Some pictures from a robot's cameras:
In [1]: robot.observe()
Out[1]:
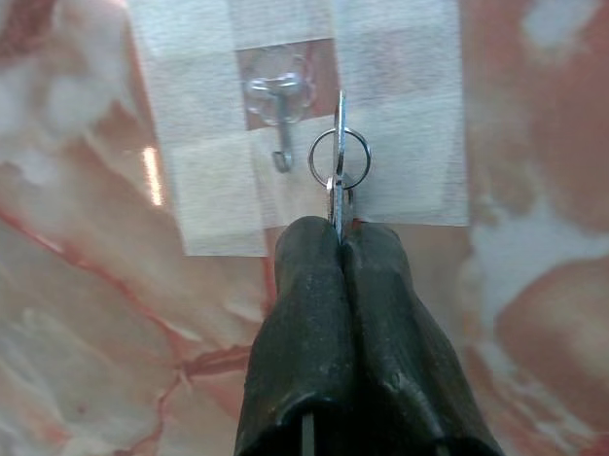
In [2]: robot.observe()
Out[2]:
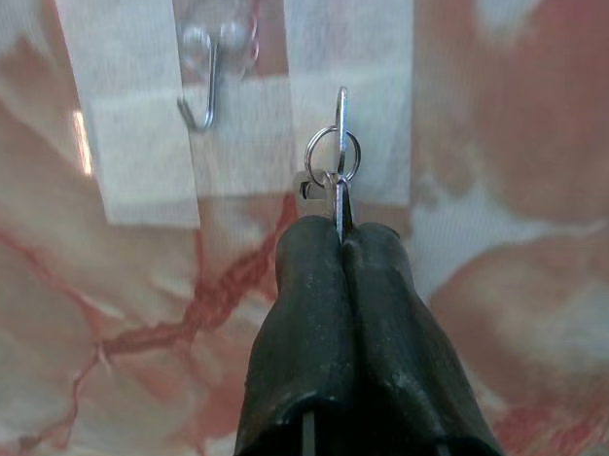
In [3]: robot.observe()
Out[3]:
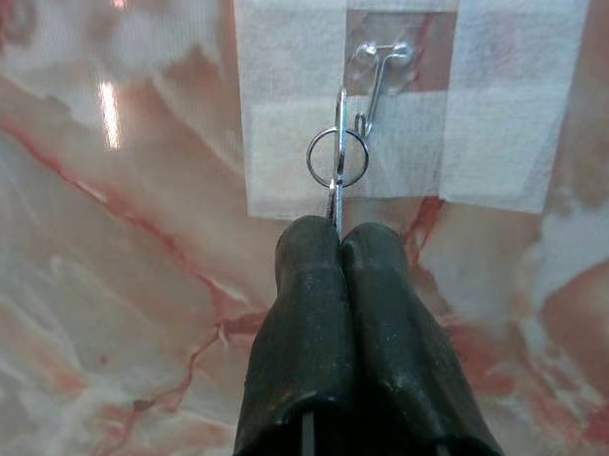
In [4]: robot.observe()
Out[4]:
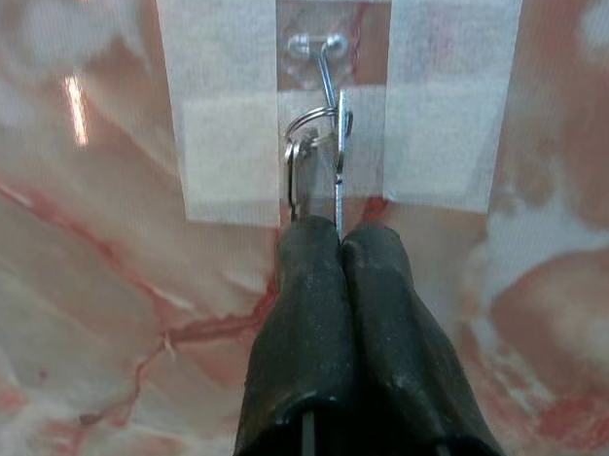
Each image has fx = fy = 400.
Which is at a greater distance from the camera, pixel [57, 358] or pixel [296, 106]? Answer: pixel [57, 358]
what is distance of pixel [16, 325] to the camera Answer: roughly 6.5 inches
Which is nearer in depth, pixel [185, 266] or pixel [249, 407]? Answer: pixel [249, 407]
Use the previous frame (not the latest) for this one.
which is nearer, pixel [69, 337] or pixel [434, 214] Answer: pixel [434, 214]
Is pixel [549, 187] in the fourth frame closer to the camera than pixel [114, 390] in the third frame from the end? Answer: yes
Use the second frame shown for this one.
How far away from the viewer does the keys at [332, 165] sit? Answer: roughly 4.5 inches
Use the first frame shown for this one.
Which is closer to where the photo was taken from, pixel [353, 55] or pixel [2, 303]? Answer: pixel [353, 55]
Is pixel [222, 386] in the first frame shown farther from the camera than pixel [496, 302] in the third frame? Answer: yes
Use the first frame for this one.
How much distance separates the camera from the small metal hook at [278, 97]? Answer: roughly 4.5 inches
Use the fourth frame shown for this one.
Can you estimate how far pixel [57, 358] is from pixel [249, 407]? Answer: roughly 6.0 inches
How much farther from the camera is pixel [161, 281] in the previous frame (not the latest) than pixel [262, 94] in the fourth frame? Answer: 2.0 inches
